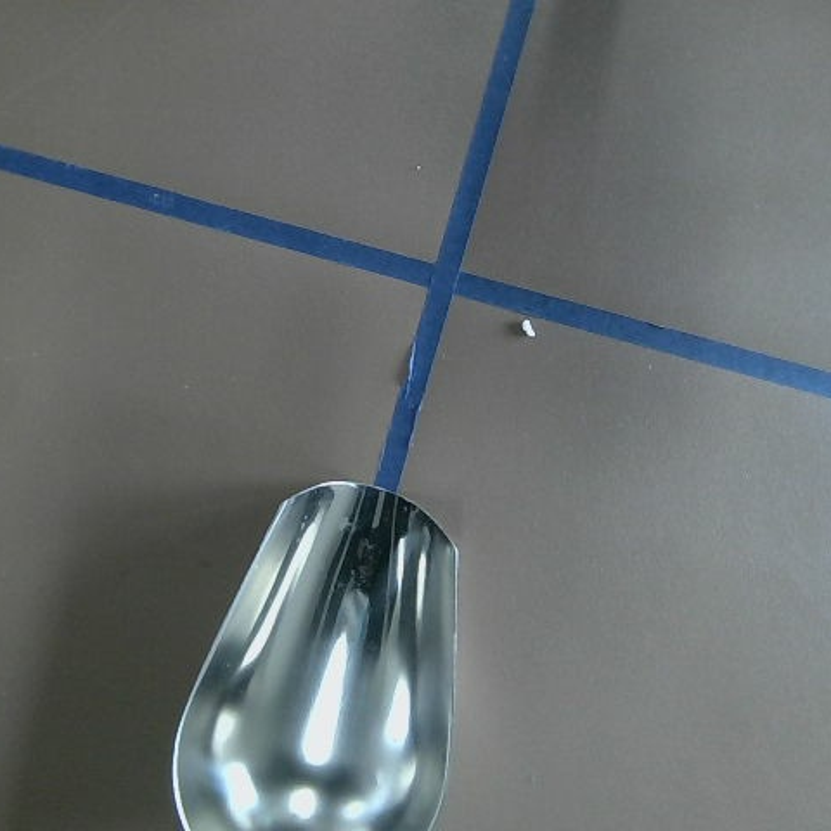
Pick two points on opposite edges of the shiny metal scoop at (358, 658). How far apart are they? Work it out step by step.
Actual span ≈ 9.2 cm
Endpoints: (209, 655), (453, 661)
Span in pixels = √((453 − 209)² + (661 − 655)²) = 244 px
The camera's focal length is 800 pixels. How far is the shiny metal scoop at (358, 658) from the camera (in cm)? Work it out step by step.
Distance = focal length × actual span ÷ span in pixels = 800 × 9.2 ÷ 244 = 30.2 cm
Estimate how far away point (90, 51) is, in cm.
32.8
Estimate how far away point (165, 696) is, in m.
0.32
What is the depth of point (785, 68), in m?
0.33
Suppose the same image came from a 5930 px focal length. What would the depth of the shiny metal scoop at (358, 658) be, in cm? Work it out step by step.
Distance = focal length × actual span ÷ span in pixels = 5930 × 9.2 ÷ 244 = 223.6 cm
